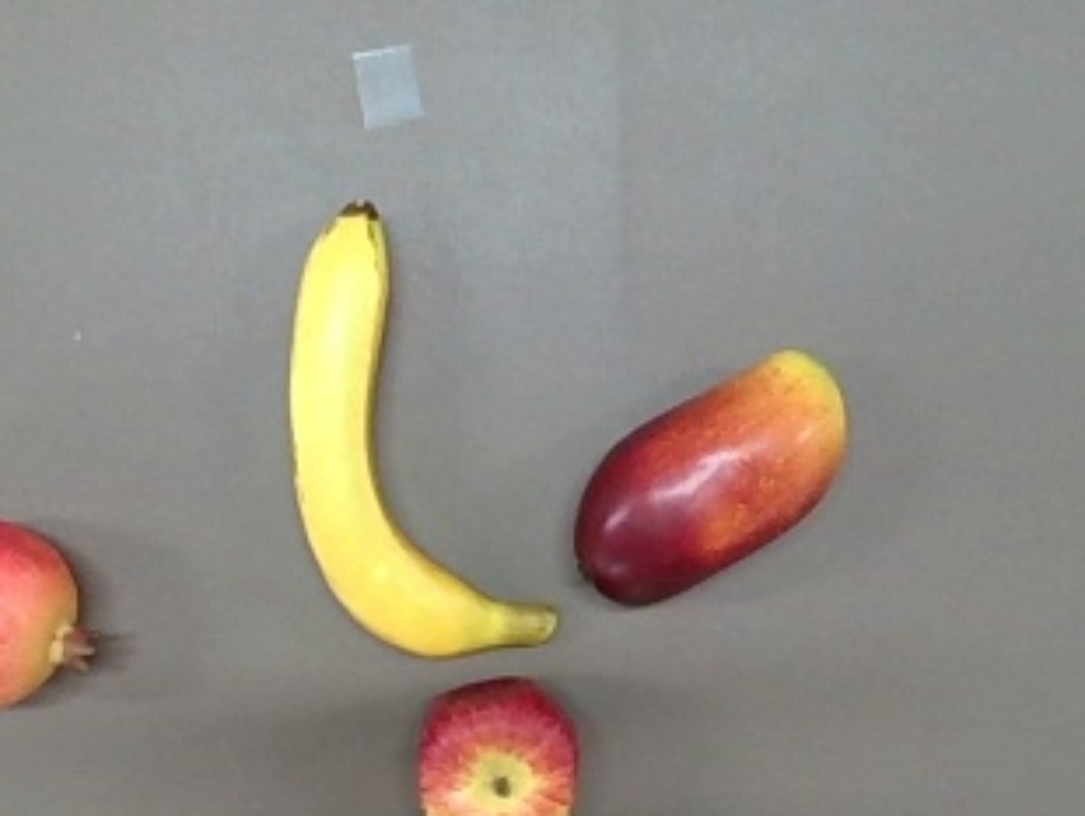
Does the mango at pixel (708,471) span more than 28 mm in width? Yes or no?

yes

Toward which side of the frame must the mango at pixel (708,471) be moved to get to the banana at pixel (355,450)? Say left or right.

left

